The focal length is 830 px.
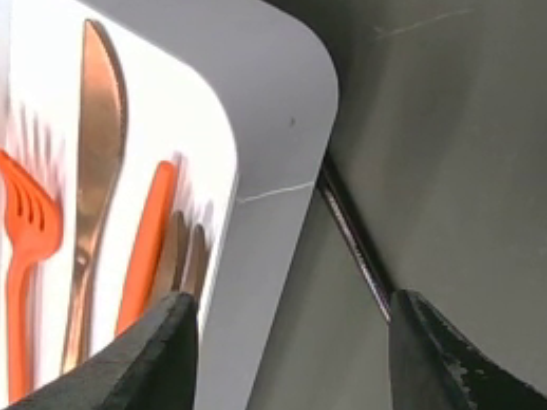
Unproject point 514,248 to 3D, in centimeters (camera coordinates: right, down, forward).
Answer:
(5.0, 0.9, 17.0)

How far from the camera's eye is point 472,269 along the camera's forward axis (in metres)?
0.178

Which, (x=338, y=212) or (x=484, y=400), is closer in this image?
(x=484, y=400)

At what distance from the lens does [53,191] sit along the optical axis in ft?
0.777

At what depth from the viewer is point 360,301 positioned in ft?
0.653

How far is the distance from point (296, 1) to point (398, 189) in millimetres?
46

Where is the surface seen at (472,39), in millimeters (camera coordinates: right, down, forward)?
(38, -32, 158)

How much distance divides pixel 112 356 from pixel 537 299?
9.8cm

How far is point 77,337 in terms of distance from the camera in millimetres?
259

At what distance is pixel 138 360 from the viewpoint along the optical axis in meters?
0.108

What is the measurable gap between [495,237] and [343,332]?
52 millimetres

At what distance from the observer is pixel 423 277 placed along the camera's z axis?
0.610 ft

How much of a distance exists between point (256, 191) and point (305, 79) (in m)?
0.024

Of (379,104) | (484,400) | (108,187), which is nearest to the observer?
(484,400)

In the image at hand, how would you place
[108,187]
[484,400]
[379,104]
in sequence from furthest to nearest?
[108,187] → [379,104] → [484,400]

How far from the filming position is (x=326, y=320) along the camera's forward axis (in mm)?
208

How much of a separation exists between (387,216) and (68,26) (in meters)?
0.093

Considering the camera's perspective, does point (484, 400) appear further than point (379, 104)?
No

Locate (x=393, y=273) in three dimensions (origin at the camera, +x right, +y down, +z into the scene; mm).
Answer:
(28, 16, 190)

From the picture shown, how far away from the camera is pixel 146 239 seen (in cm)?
21.9

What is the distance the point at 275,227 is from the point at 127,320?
0.228ft

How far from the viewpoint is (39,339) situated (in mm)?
277
